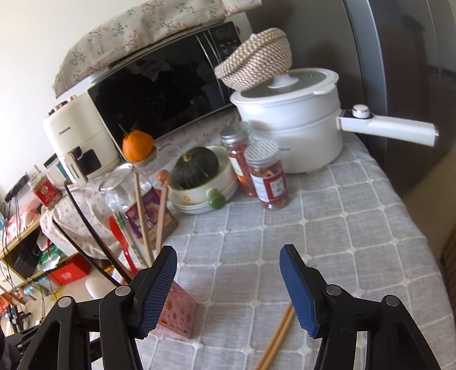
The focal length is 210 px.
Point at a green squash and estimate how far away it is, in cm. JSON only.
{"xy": [197, 167], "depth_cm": 41.4}
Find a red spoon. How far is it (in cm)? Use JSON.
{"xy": [119, 238], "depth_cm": 24.7}
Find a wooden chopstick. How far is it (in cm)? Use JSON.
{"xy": [281, 332], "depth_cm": 21.5}
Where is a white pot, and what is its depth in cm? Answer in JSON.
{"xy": [295, 109], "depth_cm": 32.9}
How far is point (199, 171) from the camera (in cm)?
41.4
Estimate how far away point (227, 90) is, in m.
0.562
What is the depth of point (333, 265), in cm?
26.4
